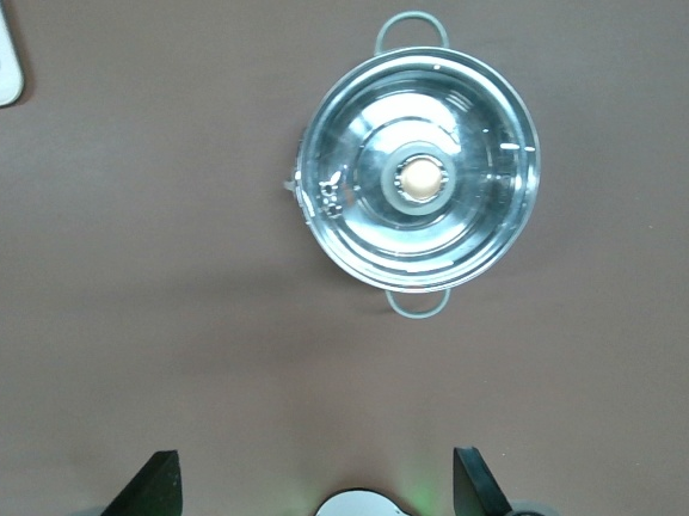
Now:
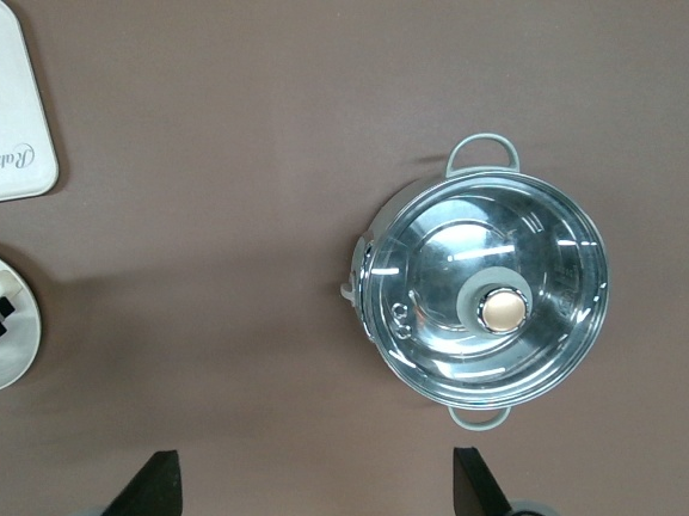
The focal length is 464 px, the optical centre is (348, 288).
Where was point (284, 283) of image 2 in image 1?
[241, 189]
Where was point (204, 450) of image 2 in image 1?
[173, 356]
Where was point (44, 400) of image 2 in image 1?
[24, 307]
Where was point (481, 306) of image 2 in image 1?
[400, 177]
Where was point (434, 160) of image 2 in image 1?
hidden
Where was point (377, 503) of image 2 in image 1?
[339, 410]
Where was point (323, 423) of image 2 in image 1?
[283, 329]
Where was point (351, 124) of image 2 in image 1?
[299, 26]
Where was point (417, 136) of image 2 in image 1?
[363, 36]
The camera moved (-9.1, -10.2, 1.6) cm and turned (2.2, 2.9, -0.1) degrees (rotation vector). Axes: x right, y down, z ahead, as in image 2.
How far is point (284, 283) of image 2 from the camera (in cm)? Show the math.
Match in image 1: (241, 189)
Lens distortion: small
Corrected for the turn = (241, 189) rotated by (-2.2, -2.9, 0.1) degrees = (217, 206)
Disparity in y = 206 - 283 = -77 px
Pixels from centre = 206 - 288 = -82 px
Depth = (focal length * move down - pixels from centre * move ahead) / disparity = (464 * (-10.2) - (-82) * 1.6) / (-77) = (-4732.8 - (-131.2)) / (-77) = -4601.6 / (-77) = 59.8 cm
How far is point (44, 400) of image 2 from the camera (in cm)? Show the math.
Match in image 1: (24, 307)
Lens distortion: small
Corrected for the turn = (24, 307) rotated by (-2.2, -2.9, 0.1) degrees = (-13, 325)
Disparity in y = 325 - 400 = -75 px
Pixels from centre = 325 - 288 = 37 px
Depth = (focal length * move down - pixels from centre * move ahead) / disparity = (464 * (-10.2) - 37 * 1.6) / (-75) = (-4732.8 - 59.2) / (-75) = -4792 / (-75) = 63.9 cm
